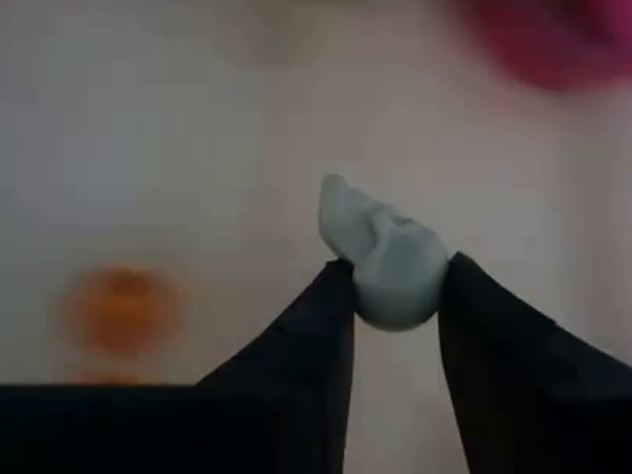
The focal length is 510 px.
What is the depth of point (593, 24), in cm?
19.1
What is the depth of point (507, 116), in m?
0.191
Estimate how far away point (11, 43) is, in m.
0.135
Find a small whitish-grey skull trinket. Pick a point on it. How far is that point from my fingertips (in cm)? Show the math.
Where the fingertips would meet: pixel (393, 280), depth ≈ 10.9 cm
Small whitish-grey skull trinket: pixel (385, 269), depth ≈ 9.7 cm
Forward = object depth − fingertip depth = 9.7 − 10.9 = -1.2 cm
Right of the fingertips ≈ -0.3 cm
Down from the fingertips ≈ -0.4 cm
Straight-line distance = √(forward² + right² + down²) = √((-1.2)² + (-0.3)² + (-0.4)²) = 1.3 cm
